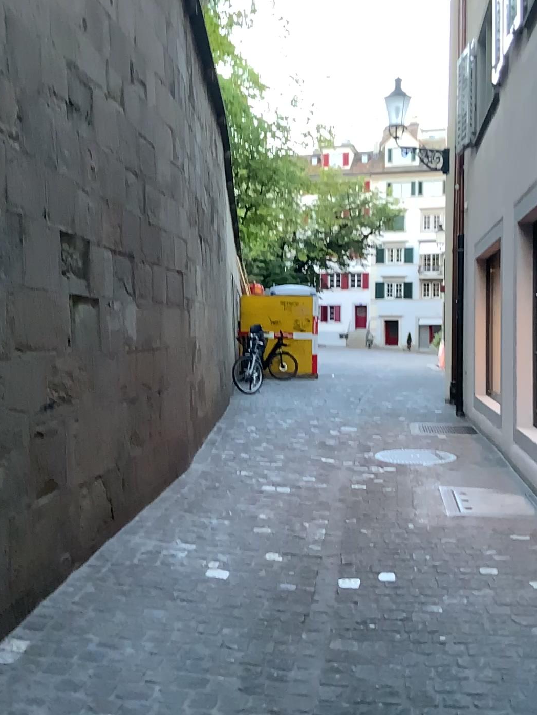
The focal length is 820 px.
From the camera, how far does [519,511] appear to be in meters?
5.08

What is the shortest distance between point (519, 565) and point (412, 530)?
2.53 feet

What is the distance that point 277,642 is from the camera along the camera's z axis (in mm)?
3258

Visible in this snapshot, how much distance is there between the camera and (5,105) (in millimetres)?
3237

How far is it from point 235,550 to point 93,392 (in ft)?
3.72

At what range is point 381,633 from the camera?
332 centimetres

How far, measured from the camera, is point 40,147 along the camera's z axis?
11.8 feet

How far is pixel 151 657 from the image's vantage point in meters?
3.08

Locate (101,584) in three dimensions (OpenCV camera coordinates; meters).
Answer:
(-0.77, 1.04, 3.80)

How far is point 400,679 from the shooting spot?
2.93 meters

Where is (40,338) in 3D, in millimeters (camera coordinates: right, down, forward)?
(-1013, -83, 3594)

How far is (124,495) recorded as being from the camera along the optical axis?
5026 mm

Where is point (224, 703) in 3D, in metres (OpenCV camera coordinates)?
(-0.15, 1.14, 2.76)

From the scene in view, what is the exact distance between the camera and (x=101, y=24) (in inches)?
186
